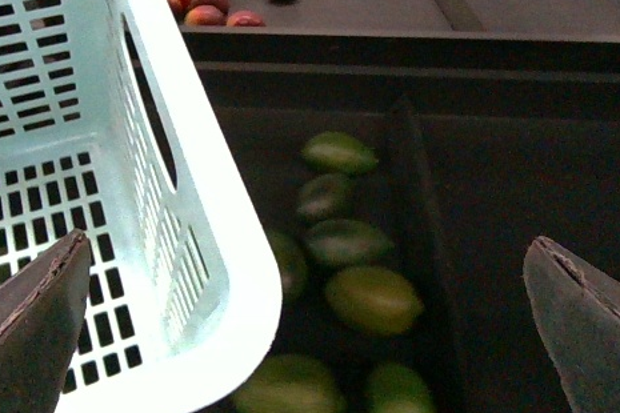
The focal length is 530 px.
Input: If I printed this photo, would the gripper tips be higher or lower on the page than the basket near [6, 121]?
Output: lower
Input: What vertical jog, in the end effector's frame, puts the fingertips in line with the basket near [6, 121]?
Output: down 11.9 cm
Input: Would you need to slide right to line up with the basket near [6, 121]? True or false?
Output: false
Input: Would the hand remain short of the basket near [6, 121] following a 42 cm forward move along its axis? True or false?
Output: false
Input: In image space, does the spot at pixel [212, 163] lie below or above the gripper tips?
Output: above
